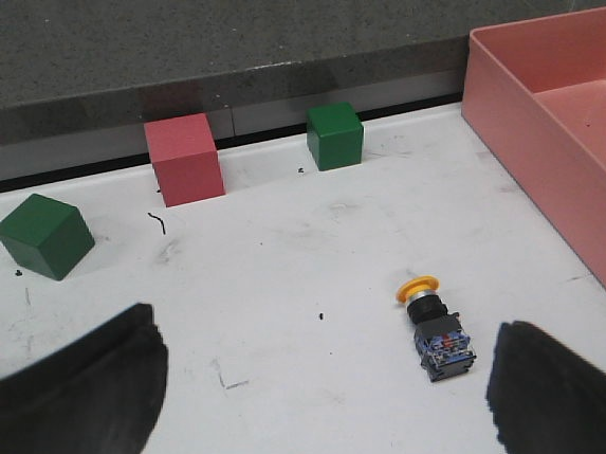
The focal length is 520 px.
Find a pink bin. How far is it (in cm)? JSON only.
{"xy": [569, 97], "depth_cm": 64.8}
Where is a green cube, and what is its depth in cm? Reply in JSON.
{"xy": [46, 235], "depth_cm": 42.8}
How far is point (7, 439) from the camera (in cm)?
6.4
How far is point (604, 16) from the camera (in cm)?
59.7
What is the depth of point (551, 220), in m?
0.507
